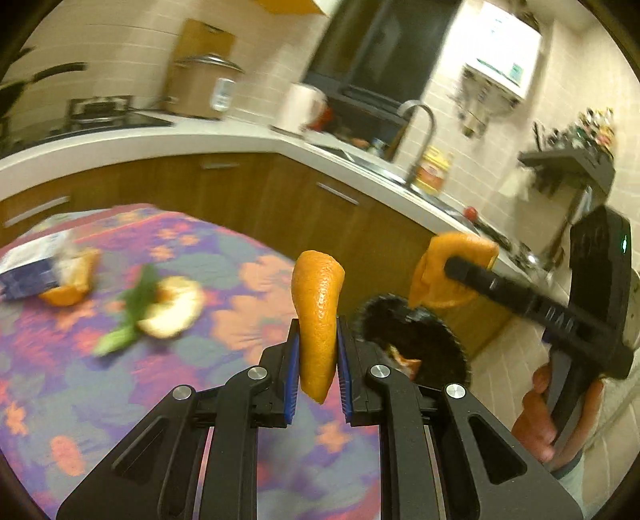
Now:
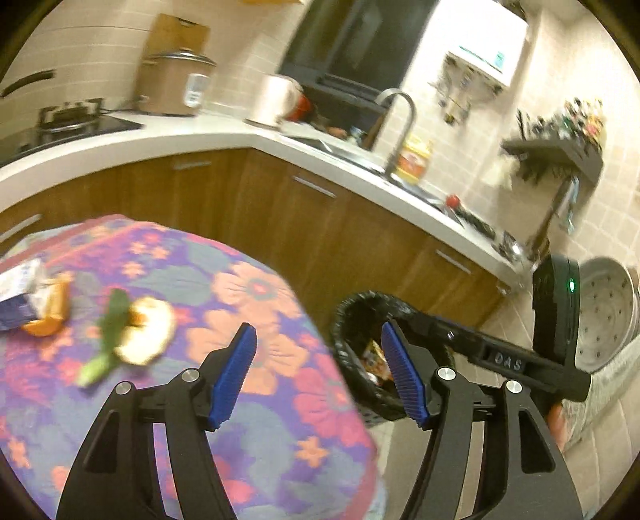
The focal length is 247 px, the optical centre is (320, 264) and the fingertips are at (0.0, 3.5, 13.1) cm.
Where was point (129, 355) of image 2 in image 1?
[152, 329]
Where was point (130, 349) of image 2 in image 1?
[154, 324]
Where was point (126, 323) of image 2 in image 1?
[151, 300]
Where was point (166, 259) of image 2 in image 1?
[195, 246]
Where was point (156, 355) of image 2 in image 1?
[180, 331]
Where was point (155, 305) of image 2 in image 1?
[182, 285]
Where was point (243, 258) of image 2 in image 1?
[270, 251]
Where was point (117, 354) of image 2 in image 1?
[140, 327]
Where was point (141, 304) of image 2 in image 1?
[168, 283]
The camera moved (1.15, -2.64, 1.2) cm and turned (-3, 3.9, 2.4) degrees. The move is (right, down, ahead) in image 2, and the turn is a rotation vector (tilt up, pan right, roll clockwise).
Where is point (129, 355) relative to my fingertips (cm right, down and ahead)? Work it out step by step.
Match in image 1: (152, 329)
Lens distortion: too large to triangulate
Depth ~ 15.7 cm
Right of the camera ~ -16.7 cm
Down from the camera ~ 8.0 cm
From the fingertips = (right, down, depth) - fingertips = (-16.7, 8.0, 15.7) - (0.0, 3.5, 13.1) = (-16.7, 4.5, 2.6) cm
Would the fingertips close on that exact spot? no
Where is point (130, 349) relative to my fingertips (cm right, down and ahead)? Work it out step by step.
Match in image 1: (154, 324)
Lens distortion: too large to triangulate
Depth ~ 16.3 cm
Right of the camera ~ -17.1 cm
Down from the camera ~ 7.7 cm
From the fingertips = (right, down, depth) - fingertips = (-17.1, 7.7, 16.3) - (0.0, 3.5, 13.1) = (-17.1, 4.2, 3.2) cm
Would the fingertips close on that exact spot? no
